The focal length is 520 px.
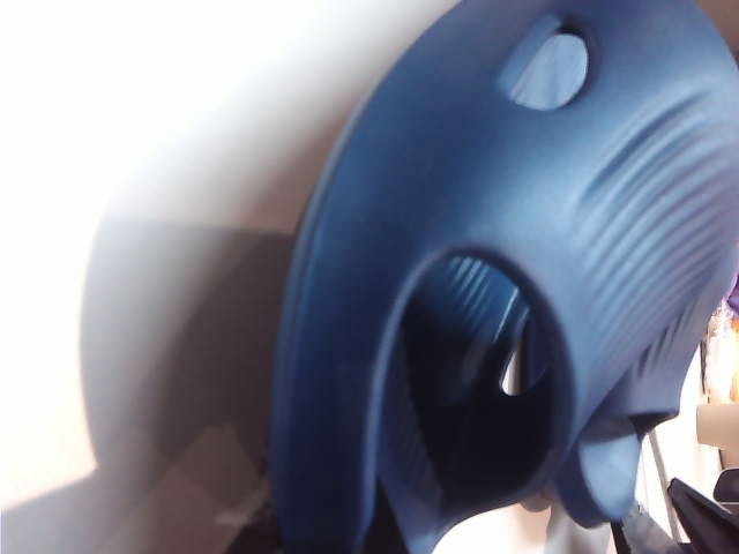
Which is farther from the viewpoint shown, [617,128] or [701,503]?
[701,503]

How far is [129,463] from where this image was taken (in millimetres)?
103

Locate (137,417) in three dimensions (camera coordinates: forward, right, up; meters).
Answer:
(0.105, -0.048, -0.028)

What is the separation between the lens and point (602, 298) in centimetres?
11.1

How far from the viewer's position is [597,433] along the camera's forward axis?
0.24 metres

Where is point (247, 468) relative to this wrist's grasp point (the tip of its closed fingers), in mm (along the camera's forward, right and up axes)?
(30, -22, -7)

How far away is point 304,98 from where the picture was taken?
0.487 ft

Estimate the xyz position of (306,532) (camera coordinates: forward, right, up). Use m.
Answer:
(0.085, -0.012, -0.041)

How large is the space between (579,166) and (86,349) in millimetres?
98

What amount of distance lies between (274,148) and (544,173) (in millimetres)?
73

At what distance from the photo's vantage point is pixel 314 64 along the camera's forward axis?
15.3 cm

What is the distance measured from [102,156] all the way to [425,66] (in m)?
0.06

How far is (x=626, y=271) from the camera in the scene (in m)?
0.11

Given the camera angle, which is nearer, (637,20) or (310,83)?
(637,20)

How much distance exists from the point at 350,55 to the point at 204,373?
0.11m

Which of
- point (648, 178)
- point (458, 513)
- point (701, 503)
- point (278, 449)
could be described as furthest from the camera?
point (701, 503)

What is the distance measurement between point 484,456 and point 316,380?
7.1cm

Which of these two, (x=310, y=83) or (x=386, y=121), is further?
(x=310, y=83)

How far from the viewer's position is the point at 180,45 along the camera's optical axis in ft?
0.39

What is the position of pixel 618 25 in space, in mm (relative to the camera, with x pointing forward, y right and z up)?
(104, 47, 50)

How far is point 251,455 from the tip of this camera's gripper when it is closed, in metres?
0.04

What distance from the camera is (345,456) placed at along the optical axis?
8.6 centimetres

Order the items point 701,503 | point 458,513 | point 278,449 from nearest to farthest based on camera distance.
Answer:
point 278,449
point 458,513
point 701,503

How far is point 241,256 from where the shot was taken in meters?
0.13

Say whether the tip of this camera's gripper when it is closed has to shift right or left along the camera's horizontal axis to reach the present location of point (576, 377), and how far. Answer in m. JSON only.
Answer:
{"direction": "right", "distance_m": 0.051}

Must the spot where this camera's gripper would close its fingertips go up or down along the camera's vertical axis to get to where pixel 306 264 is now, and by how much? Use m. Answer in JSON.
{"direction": "up", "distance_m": 0.040}

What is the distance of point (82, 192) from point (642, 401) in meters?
0.23
